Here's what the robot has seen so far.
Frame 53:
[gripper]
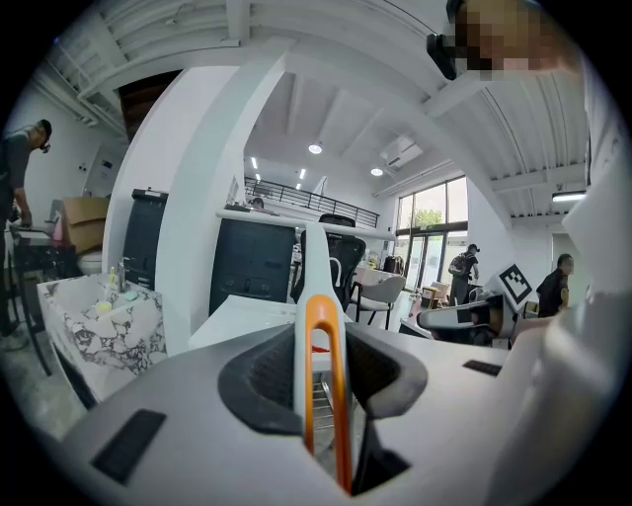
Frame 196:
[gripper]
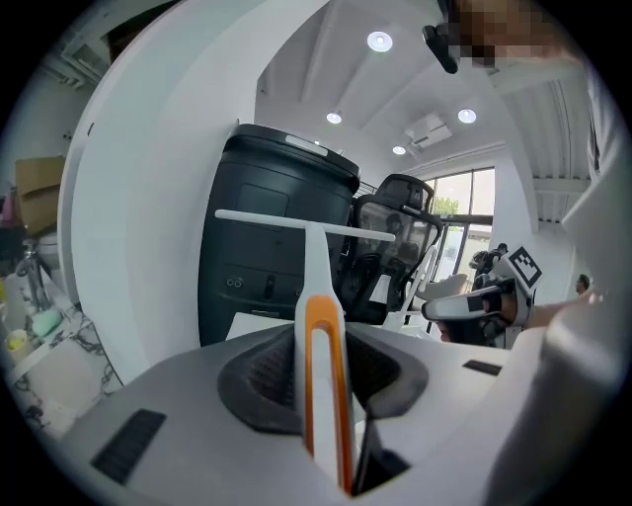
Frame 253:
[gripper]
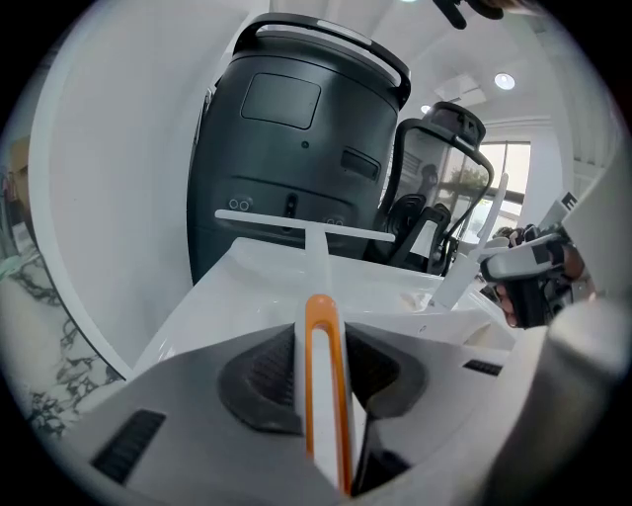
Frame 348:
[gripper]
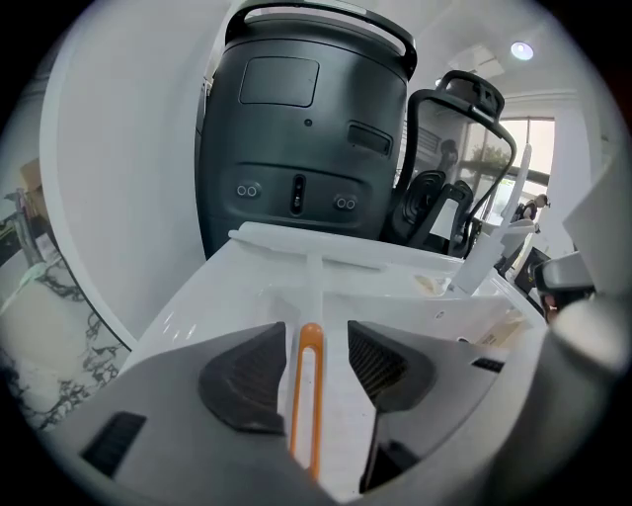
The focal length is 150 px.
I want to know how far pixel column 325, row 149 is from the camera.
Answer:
From where the picture was taken, pixel column 325, row 149 is about 28 cm away.
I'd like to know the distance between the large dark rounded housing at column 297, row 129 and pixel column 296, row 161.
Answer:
The estimated distance from pixel column 296, row 161 to the large dark rounded housing at column 297, row 129 is 7 cm.
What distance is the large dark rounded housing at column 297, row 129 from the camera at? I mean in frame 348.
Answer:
The distance from the camera to the large dark rounded housing at column 297, row 129 is 25 cm.
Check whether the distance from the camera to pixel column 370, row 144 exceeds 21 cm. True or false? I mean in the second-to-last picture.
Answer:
True
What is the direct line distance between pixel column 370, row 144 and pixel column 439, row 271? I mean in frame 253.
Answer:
A straight line from pixel column 370, row 144 to pixel column 439, row 271 would be 69 cm long.
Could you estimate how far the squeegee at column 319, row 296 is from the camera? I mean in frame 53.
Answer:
Looking through the camera, the squeegee at column 319, row 296 is about 11 cm away.
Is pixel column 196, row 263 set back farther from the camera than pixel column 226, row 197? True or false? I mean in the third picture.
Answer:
True
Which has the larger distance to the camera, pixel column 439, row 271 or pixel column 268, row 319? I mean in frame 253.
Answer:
As for pixel column 439, row 271 and pixel column 268, row 319, the farther away is pixel column 439, row 271.
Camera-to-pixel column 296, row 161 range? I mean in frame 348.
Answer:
The camera depth at pixel column 296, row 161 is 29 cm.
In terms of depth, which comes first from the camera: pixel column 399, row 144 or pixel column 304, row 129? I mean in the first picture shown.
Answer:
Between pixel column 304, row 129 and pixel column 399, row 144, the nearer to the camera turns out to be pixel column 399, row 144.
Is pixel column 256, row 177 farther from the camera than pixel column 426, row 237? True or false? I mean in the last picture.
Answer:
False
